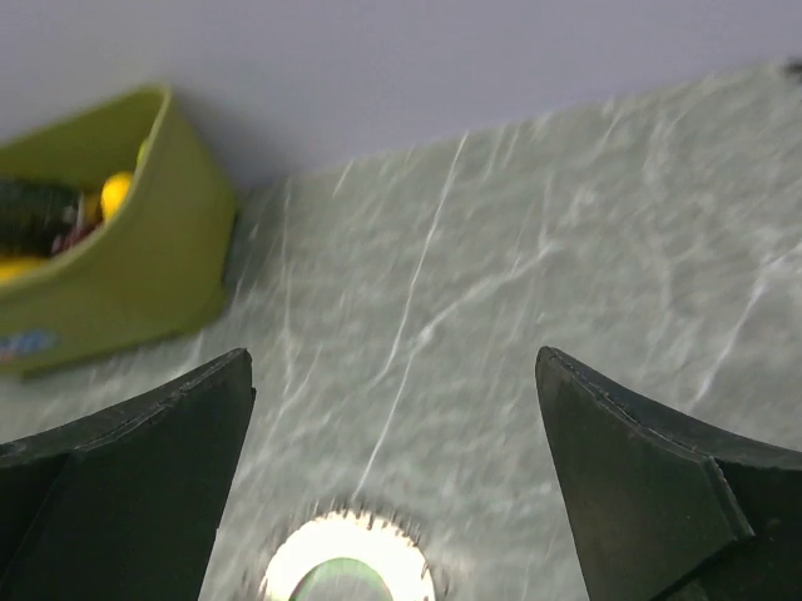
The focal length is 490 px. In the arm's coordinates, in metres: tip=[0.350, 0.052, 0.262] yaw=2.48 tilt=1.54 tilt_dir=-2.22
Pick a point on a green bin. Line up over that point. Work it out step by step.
Green bin: at (143, 281)
Where the gripper would land: (528, 537)
Error right in the picture ≈ -0.314 m
Error up in the picture ≈ 0.219 m
Picture right, in the arm's axes = (cos(yaw), sin(yaw)) = (cos(2.48), sin(2.48)) = (-0.789, 0.614)
Picture up, in the arm's axes = (-sin(yaw), cos(yaw)) = (-0.614, -0.789)
Move = error right × picture right + error up × picture up = -0.314 × (-0.789, 0.614) + 0.219 × (-0.614, -0.789) = (0.113, -0.366) m
Target = tip + move = (0.350, 0.052) + (0.113, -0.366) = (0.463, -0.314) m
Length of the move = √(0.113² + (-0.366)²) = 0.383 m
Lined up already (within 0.02 m)? 0.383 ≥ 0.02, so no
